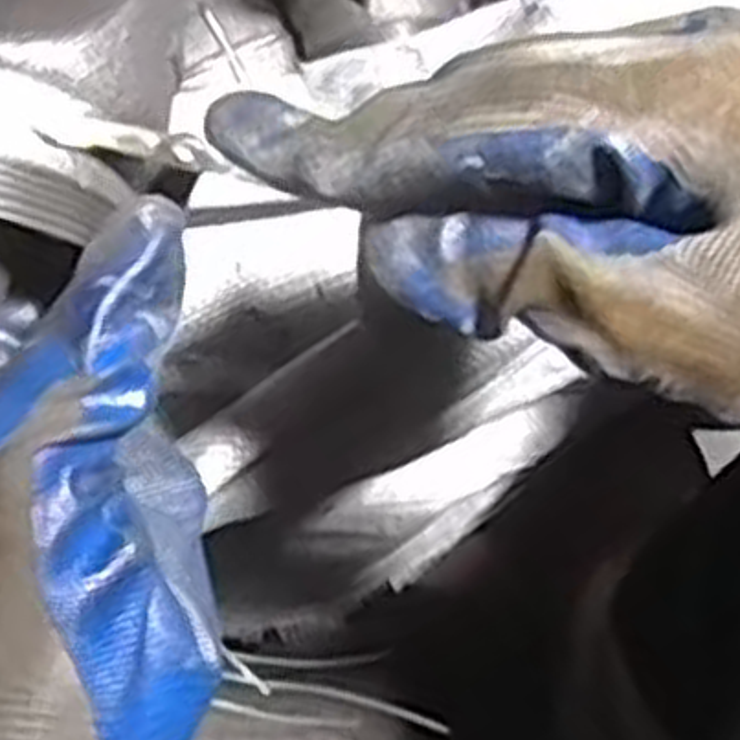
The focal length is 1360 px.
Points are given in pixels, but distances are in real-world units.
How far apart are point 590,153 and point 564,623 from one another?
45.7 cm

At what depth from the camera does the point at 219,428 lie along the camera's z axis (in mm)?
382

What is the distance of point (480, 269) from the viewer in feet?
0.859

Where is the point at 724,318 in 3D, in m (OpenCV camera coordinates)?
(0.061, -0.009, 0.244)

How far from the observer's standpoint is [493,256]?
0.261 meters

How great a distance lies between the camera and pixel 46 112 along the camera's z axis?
0.239 m

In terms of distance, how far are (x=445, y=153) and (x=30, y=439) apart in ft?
0.292

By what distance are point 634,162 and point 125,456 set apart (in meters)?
0.114

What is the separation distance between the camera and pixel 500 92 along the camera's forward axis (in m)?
0.240

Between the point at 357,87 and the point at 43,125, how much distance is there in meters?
0.195

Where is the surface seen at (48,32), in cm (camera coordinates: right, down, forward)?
(-5.8, -6.1, 23.8)

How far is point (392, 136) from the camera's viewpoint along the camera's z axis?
24.5cm

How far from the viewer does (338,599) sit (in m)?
0.645

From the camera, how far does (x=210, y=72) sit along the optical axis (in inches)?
23.48

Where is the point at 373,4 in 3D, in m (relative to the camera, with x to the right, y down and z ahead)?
(0.002, -0.155, 0.568)

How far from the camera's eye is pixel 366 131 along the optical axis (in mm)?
248
